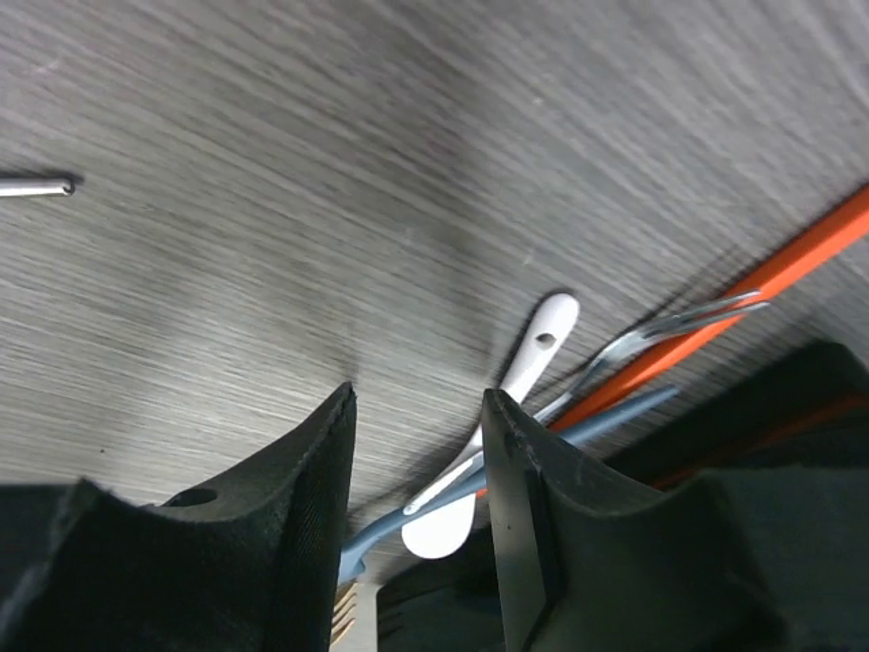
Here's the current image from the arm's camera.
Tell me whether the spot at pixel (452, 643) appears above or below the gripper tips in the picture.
below
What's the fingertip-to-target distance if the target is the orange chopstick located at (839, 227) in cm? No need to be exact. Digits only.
11
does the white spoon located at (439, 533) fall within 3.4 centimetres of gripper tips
no
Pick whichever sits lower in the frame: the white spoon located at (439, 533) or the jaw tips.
the white spoon located at (439, 533)
